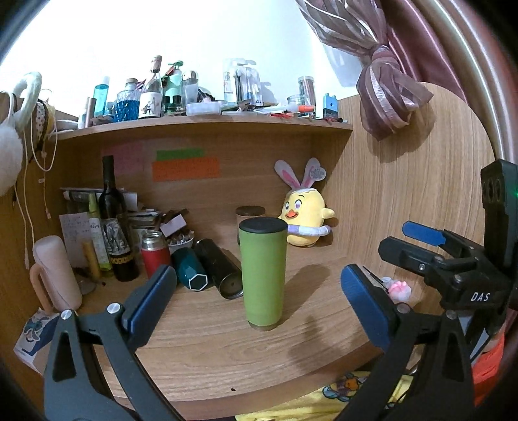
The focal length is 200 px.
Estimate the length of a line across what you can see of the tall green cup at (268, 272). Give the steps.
Physical size ≈ 6.0 cm
Endpoints: (242, 274), (285, 272)
Size in the image = √((285 - 242)² + (274 - 272)²) = 43 px
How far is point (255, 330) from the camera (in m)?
0.288
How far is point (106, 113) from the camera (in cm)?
38.1
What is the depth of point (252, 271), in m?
0.256
